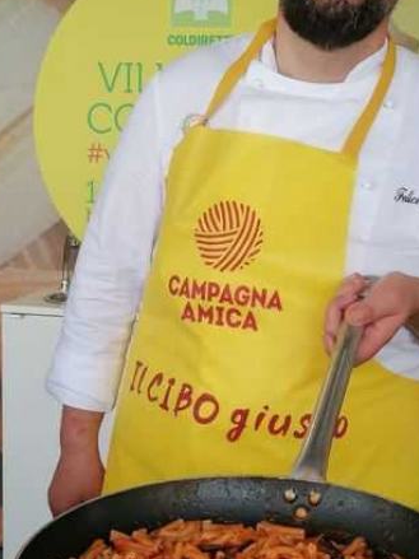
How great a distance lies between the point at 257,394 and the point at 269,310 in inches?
6.2

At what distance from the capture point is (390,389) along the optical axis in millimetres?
1930

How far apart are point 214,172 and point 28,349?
129 cm

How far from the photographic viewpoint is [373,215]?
6.24 feet

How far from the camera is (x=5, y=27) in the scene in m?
3.18

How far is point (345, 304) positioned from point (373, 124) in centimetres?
59

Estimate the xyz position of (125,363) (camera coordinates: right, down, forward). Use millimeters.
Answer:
(-175, 175, 2051)

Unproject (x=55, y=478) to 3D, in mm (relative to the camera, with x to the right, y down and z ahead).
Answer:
(-338, 436, 2154)

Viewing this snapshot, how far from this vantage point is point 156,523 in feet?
3.87

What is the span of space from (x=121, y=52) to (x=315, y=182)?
1403 mm

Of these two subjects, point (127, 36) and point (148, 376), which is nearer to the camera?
point (148, 376)

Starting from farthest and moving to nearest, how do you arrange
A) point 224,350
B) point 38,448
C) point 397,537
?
point 38,448, point 224,350, point 397,537

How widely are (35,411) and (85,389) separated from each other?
103 centimetres

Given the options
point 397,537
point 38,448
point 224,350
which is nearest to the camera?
point 397,537

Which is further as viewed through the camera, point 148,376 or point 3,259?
point 3,259

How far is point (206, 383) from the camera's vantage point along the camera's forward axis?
6.06 feet

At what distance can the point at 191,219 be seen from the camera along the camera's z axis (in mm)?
1919

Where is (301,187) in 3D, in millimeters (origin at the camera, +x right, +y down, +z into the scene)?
(174, -173, 1892)

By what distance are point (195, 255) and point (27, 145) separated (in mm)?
1486

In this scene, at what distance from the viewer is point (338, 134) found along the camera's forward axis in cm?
192

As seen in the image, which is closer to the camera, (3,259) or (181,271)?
(181,271)

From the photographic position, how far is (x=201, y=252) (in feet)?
6.21

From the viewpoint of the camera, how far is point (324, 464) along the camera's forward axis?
1206mm
